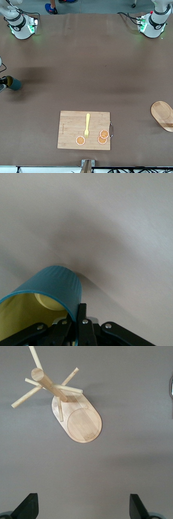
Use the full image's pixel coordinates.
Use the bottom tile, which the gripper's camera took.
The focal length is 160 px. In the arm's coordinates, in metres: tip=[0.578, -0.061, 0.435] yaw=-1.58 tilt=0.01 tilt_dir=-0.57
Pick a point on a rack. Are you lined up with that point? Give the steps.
Rack: pixel (82, 420)
Spot straight below the gripper: (90, 451)
Gap right in the picture: about -0.028 m
Gap up in the picture: about 0.118 m
Picture right, in the arm's axes = (cos(yaw), sin(yaw)) = (cos(-1.58), sin(-1.58)) = (-0.009, -1.000)
Picture up, in the arm's axes = (-sin(yaw), cos(yaw)) = (1.000, -0.009)
Move = gap right * picture right + gap up * picture up = -0.028 * (-0.009, -1.000) + 0.118 * (1.000, -0.009) = (0.118, 0.027) m
Target = tip + move = (0.578, -0.061) + (0.118, 0.027) = (0.696, -0.034) m
Length of the move = sqrt(0.118^2 + 0.027^2) = 0.121 m
Lined up (within 0.02 m)? 0.121 >= 0.02, so no
